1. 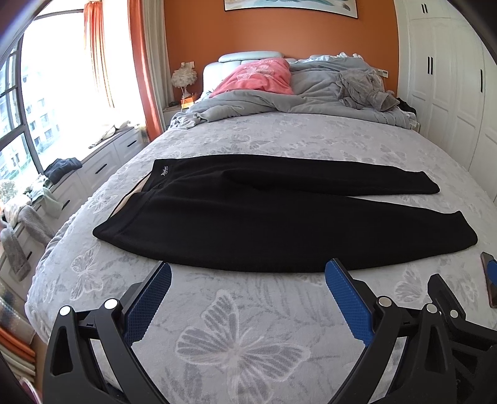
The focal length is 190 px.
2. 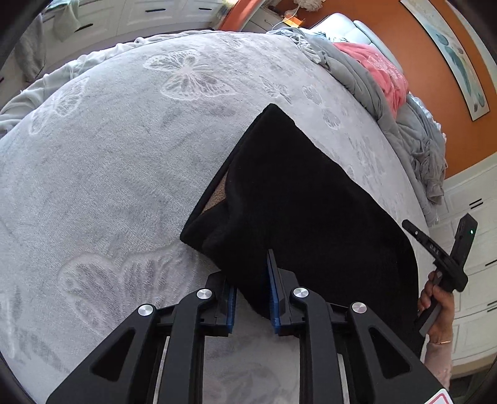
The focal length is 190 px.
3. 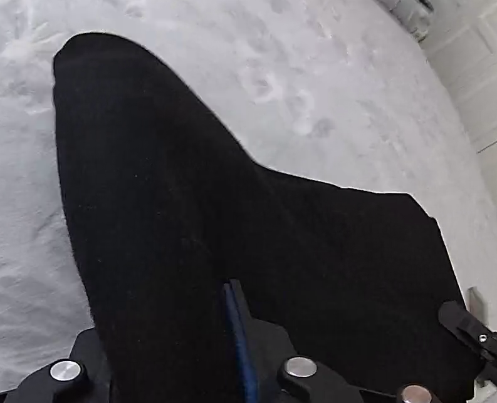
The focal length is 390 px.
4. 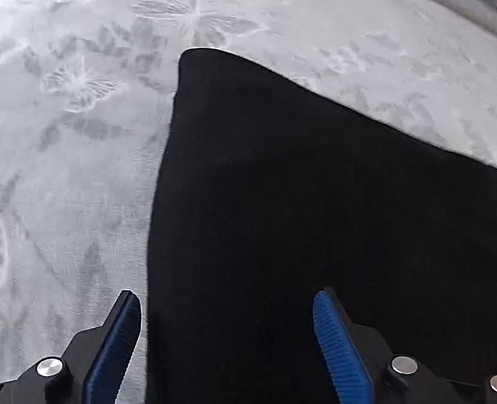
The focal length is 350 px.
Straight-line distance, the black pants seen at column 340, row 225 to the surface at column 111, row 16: 34 centimetres.
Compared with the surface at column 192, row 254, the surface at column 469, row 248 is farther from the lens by 5 centimetres.
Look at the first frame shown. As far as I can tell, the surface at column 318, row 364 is 15 centimetres from the camera.
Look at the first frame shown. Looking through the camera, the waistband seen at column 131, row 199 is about 39 centimetres away.
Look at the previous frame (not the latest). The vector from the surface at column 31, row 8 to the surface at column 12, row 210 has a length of 17 centimetres.
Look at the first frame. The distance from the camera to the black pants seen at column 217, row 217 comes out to 33 centimetres.
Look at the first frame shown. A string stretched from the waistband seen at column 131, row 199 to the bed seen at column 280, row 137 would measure 55 centimetres.
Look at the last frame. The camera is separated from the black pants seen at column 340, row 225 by 19 centimetres.
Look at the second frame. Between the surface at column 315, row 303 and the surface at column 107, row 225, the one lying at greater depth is the surface at column 107, row 225.
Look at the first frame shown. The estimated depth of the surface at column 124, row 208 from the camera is 37 centimetres.
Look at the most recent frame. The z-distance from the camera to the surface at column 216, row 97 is 23 centimetres.
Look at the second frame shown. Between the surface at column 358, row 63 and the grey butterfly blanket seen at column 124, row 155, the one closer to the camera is the grey butterfly blanket seen at column 124, row 155.
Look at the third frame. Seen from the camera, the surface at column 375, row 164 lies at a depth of 50 centimetres.
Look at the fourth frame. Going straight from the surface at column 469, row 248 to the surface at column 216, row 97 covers 20 centimetres.
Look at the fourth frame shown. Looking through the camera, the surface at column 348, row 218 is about 19 centimetres away.
